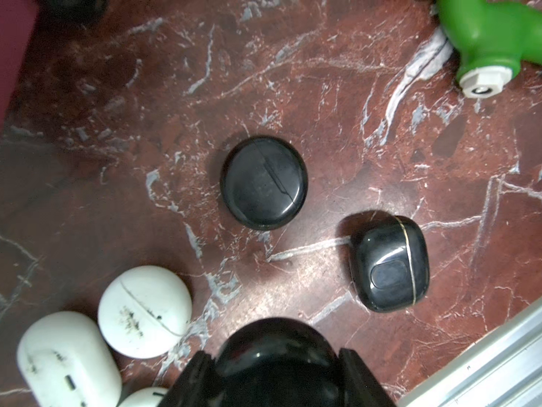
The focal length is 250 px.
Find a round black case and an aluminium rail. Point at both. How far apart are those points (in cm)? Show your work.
Round black case: pixel (264, 182), depth ≈ 13.0 cm
Aluminium rail: pixel (533, 363), depth ≈ 18.6 cm
Gap across the image ≈ 23.4 cm
Depth gap = 18.6 − 13.0 = 5.6 cm
Straight-line distance = √(gap across the image² + depth gap²) = √(23.4² + 5.6²) = 24.1 cm
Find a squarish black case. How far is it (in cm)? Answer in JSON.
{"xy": [390, 264], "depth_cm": 14.1}
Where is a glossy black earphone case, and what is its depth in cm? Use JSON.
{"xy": [275, 386], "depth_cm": 7.4}
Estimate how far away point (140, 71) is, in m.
0.137
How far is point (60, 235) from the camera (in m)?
0.146
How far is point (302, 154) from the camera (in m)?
0.151
